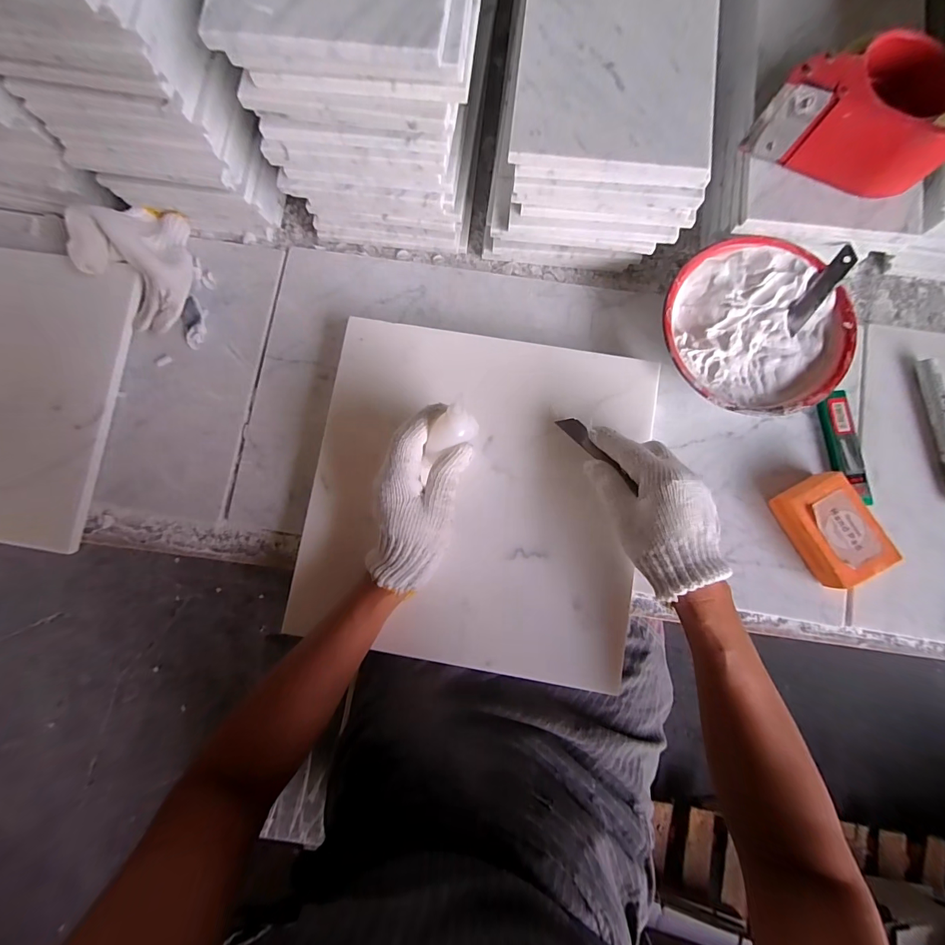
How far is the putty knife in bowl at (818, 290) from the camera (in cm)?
36.4
